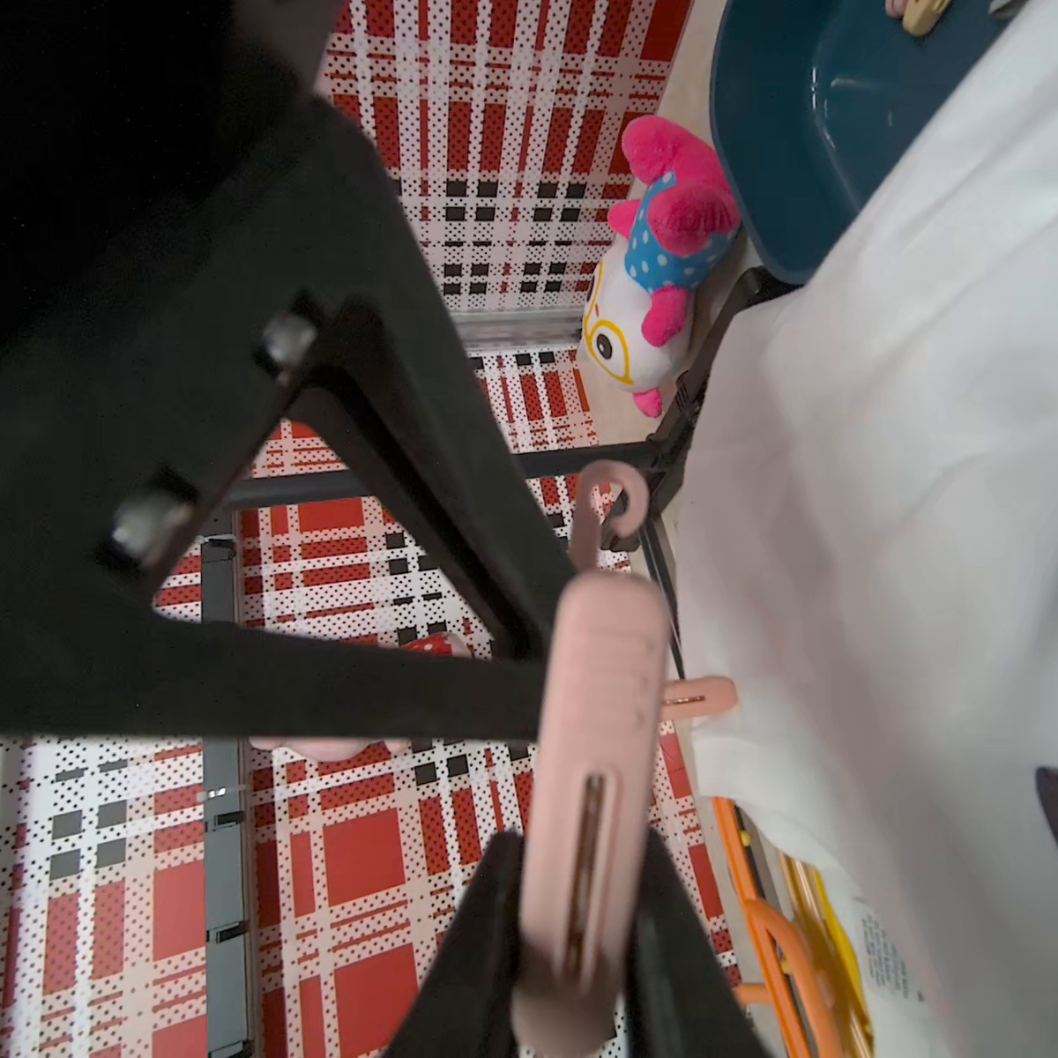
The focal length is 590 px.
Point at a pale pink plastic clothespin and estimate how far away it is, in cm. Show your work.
Location: (587, 824)
Edge pixels: (541, 754), (652, 769)
Size in the image = √((652 − 541)² + (769 − 754)²) = 112 px
Physical size ≈ 1.3 cm
Depth = focal length × physical size / size in the image = 590 × 1.3 / 112 = 6.8 cm
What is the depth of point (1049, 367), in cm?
11.0
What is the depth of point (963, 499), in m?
0.128
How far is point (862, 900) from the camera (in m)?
0.220
